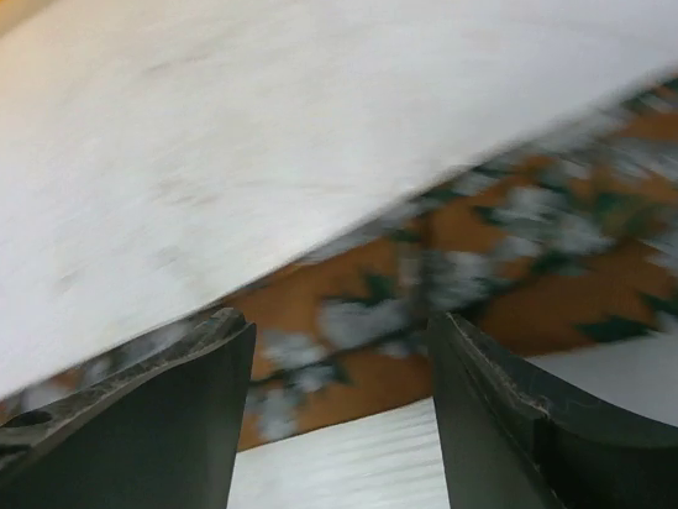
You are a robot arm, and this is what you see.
(1) For this image, determine the depth of the surface at (157, 508). Use centimetres. Answer in JSON.
Solution: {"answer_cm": 8.0}
(2) Depth to the surface at (234, 53), please. Use centimetres. Answer in JSON.
Solution: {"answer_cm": 20.8}
(3) Is it the case that the surface at (322, 29) is closer to the camera than the surface at (46, 43)? Answer in JSON.
Solution: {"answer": true}
